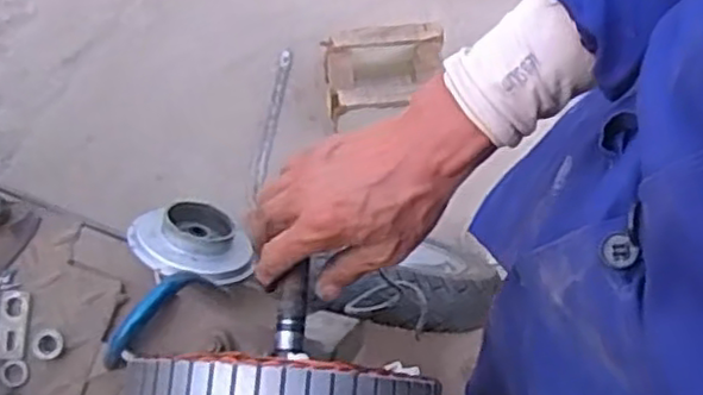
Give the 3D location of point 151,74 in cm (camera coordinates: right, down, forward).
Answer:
(-39.3, -24.2, 154.0)

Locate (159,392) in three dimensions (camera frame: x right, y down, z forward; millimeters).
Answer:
(-108, 109, 436)

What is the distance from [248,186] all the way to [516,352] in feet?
3.523

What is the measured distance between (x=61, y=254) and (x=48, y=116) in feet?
2.801

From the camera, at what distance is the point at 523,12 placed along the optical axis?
1.463 feet

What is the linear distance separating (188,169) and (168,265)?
294 mm

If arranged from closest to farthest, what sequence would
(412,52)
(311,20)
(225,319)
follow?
(225,319), (412,52), (311,20)

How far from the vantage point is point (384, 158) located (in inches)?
18.79

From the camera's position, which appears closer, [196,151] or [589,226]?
[589,226]

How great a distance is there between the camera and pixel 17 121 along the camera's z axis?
1.535m

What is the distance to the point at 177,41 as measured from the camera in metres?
1.569

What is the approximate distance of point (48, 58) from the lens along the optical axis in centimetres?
158.2

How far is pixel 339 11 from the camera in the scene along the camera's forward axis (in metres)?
1.585

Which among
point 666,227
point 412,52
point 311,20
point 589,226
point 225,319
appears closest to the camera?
point 666,227

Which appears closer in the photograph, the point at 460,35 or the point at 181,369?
the point at 181,369

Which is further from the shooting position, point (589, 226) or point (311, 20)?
point (311, 20)

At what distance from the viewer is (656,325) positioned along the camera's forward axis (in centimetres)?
31.9

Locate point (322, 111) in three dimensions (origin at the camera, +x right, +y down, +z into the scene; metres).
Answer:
(-0.056, -0.169, 1.540)

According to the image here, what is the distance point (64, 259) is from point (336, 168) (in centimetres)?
35.1

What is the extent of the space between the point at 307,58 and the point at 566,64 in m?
1.145

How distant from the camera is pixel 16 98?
156.6 centimetres

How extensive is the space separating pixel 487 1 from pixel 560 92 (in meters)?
1.211

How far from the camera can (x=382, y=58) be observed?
4.653 ft
